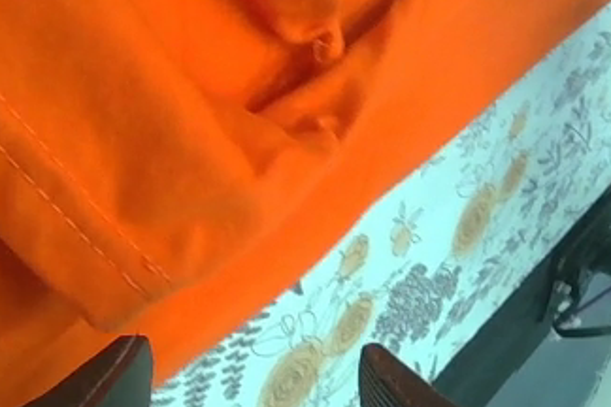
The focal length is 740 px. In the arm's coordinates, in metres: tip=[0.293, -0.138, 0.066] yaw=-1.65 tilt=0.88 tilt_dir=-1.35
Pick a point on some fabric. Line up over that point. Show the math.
Fabric: at (36, 83)
Going straight down, the gripper lands at: (171, 307)
Error right in the picture ≈ -0.014 m
Error up in the picture ≈ 0.052 m
Picture right, in the arm's axes = (cos(yaw), sin(yaw)) = (cos(-1.65), sin(-1.65)) = (-0.079, -0.997)
Picture up, in the arm's axes = (-sin(yaw), cos(yaw)) = (0.997, -0.079)
Move = error right × picture right + error up × picture up = -0.014 × (-0.079, -0.997) + 0.052 × (0.997, -0.079) = (0.053, 0.010) m
Target = tip + move = (0.293, -0.138) + (0.053, 0.010) = (0.346, -0.128) m
Length of the move = √(0.053² + 0.010²) = 0.054 m
Lined up before the move (within 0.02 m)? 0.054 ≥ 0.02, so no
